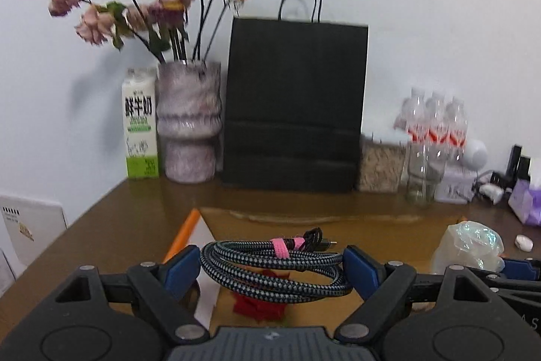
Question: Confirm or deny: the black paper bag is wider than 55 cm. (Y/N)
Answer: N

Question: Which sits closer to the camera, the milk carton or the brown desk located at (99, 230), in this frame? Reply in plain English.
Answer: That's the brown desk.

